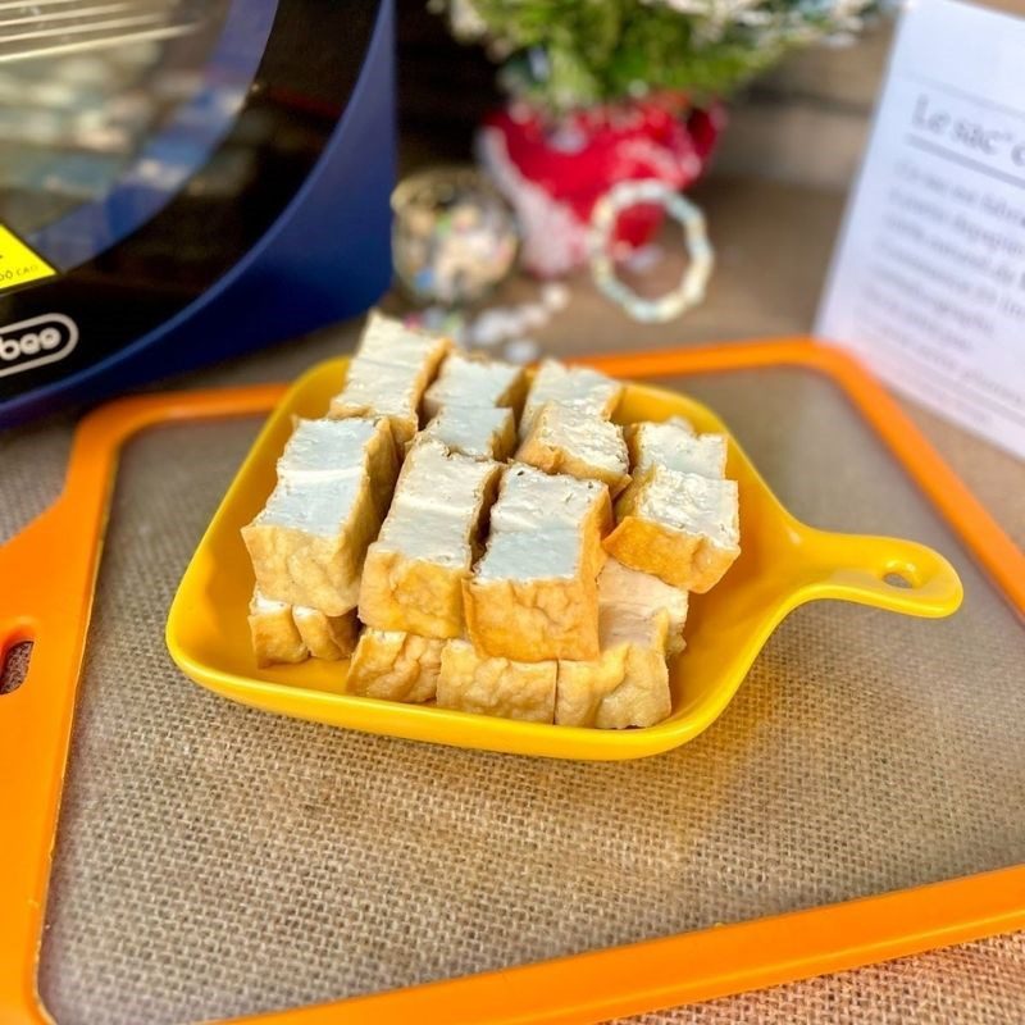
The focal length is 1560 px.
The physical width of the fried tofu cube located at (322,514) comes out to 1.1 in.
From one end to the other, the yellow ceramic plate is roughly 8.2 in.
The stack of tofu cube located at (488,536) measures 4.7 in across.
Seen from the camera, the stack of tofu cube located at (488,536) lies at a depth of 15.8 in.
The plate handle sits 16.5 in from the camera.
